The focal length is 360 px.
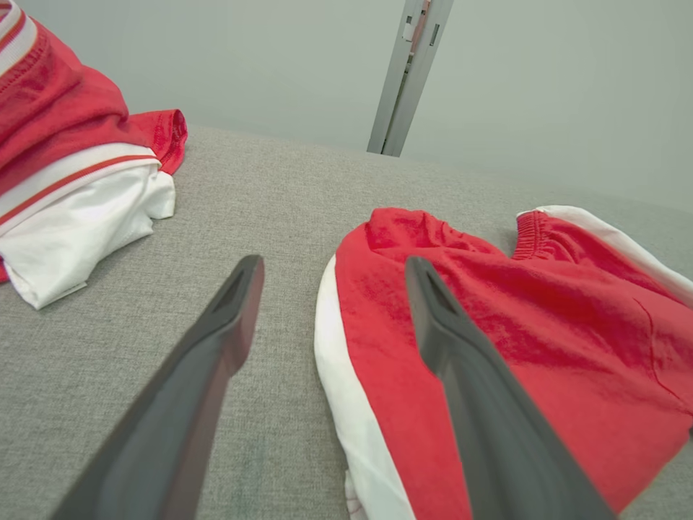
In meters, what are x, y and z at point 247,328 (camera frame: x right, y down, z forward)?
(-0.025, 0.017, 0.086)

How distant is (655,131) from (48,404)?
1087mm

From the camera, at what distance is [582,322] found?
0.210 m

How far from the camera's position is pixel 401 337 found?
199 millimetres

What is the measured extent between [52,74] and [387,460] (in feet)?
0.852

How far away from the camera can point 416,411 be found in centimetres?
17.0

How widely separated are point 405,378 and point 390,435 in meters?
0.033

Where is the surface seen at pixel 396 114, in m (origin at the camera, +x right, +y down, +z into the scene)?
(0.102, -0.298, 0.713)

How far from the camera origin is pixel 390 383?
178 mm

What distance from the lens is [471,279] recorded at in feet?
0.678

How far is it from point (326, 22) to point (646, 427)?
2.205 feet

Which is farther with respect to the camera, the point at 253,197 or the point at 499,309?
the point at 253,197

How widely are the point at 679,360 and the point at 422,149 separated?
0.630 metres

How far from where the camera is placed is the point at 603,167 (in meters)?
0.830

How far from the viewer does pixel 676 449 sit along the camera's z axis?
0.193 m

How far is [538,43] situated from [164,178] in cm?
72.1

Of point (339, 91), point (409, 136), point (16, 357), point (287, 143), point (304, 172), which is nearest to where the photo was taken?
point (16, 357)

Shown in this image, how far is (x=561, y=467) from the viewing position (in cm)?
5.6

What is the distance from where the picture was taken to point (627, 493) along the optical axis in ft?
0.561

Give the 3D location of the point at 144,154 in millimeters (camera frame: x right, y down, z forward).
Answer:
(-141, -74, 233)

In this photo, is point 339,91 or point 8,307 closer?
point 8,307

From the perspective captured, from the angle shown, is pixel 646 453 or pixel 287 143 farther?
pixel 287 143

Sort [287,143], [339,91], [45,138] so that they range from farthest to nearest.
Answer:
[339,91] → [287,143] → [45,138]
